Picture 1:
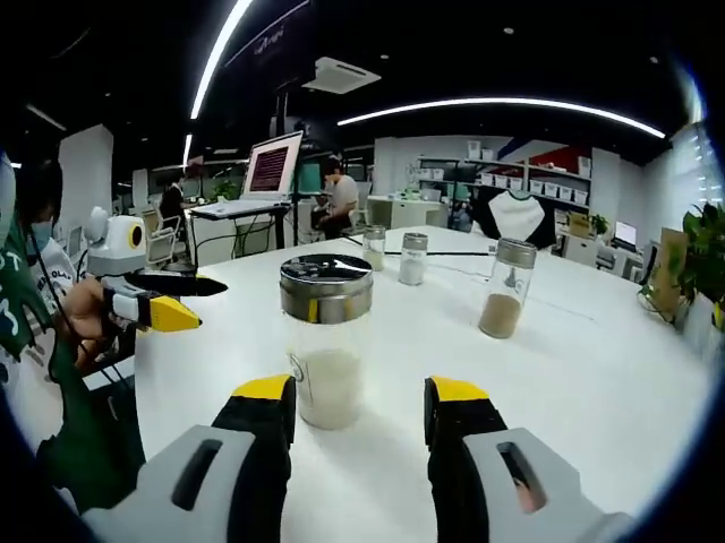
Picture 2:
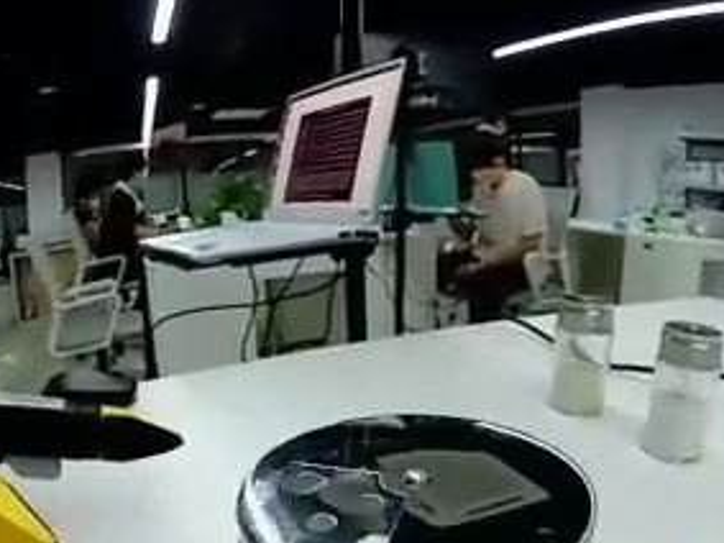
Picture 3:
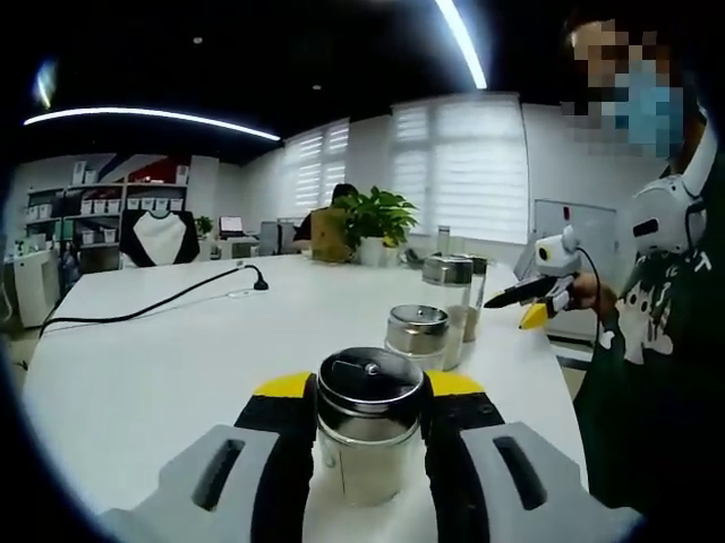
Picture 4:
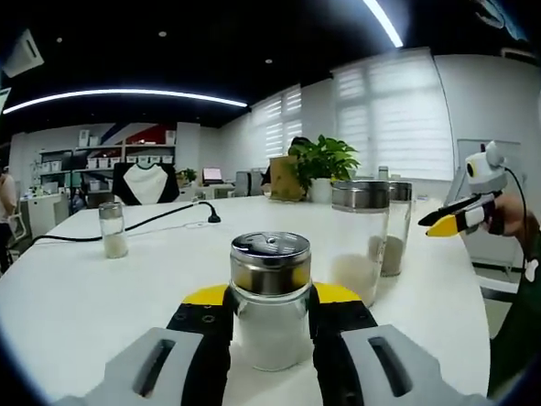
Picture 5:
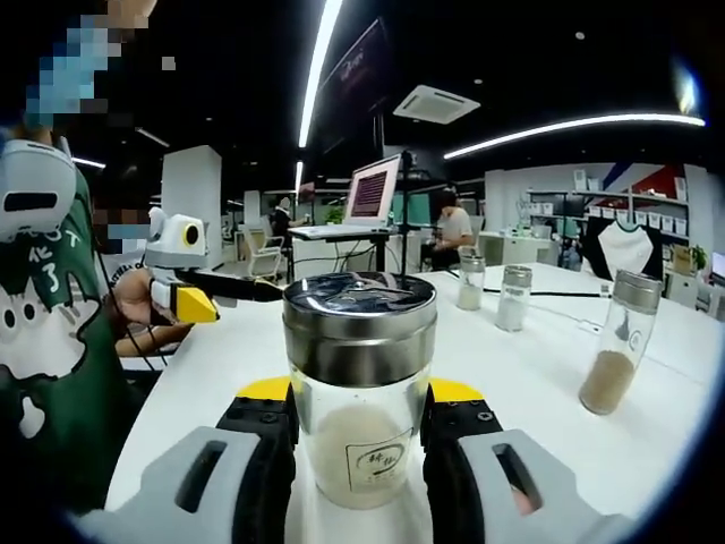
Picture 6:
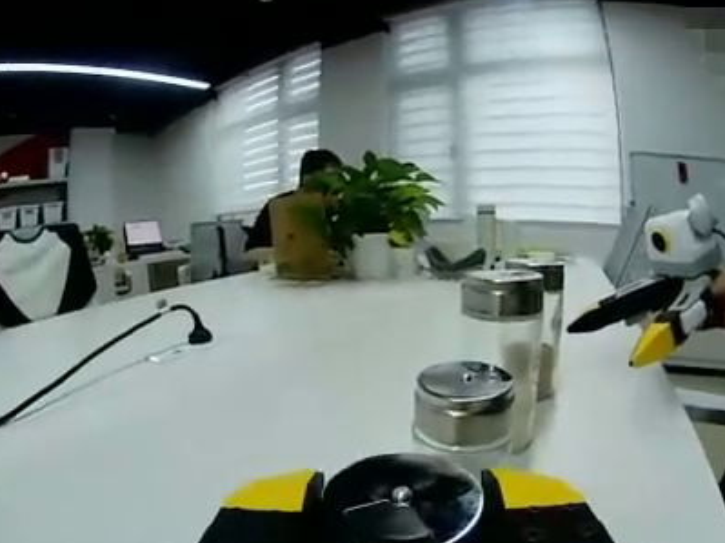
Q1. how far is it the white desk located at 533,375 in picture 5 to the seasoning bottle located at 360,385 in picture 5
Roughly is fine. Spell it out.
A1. Twenty-three centimetres

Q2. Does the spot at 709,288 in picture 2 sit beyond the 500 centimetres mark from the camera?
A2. No

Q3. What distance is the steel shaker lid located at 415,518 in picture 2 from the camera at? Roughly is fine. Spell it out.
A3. Seven centimetres

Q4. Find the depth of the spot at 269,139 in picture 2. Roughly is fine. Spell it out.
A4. Five hundred thirty-nine centimetres

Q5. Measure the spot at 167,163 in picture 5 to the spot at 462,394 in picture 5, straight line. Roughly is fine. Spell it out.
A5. Four hundred forty-three centimetres

